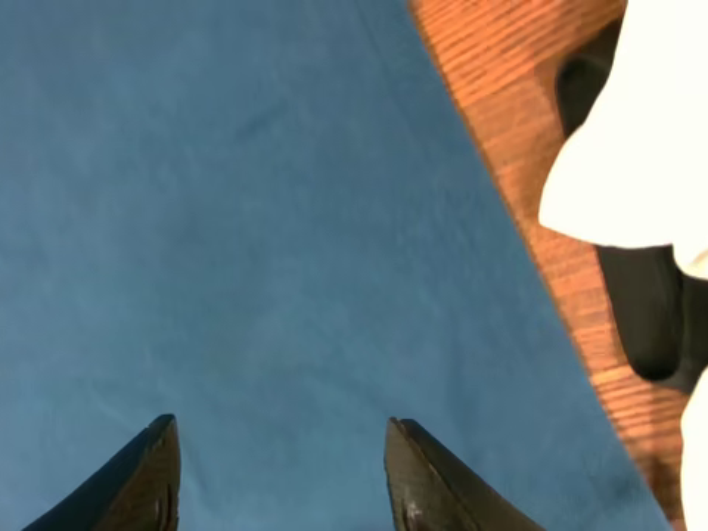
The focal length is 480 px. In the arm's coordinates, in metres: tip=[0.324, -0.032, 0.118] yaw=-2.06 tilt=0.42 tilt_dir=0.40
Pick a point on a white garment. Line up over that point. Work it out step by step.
White garment: pixel (652, 133)
Where the gripper would land: (389, 297)
Gap right in the image ≈ 0.086 m
Gap up in the image ≈ 0.068 m
Image right, in the arm's axes = (cos(yaw), sin(yaw)) = (cos(-2.06), sin(-2.06)) = (-0.470, -0.883)
Image up, in the arm's axes = (-sin(yaw), cos(yaw)) = (0.883, -0.470)
Move = gap right × image right + gap up × image up = 0.086 × (-0.470, -0.883) + 0.068 × (0.883, -0.470) = (0.020, -0.108) m
New position = tip + move = (0.324, -0.032) + (0.020, -0.108) = (0.344, -0.140) m
Distance to move = √(0.020² + (-0.108)²) = 0.110 m
Lined up already (within 0.02 m)? 0.110 ≥ 0.02, so no
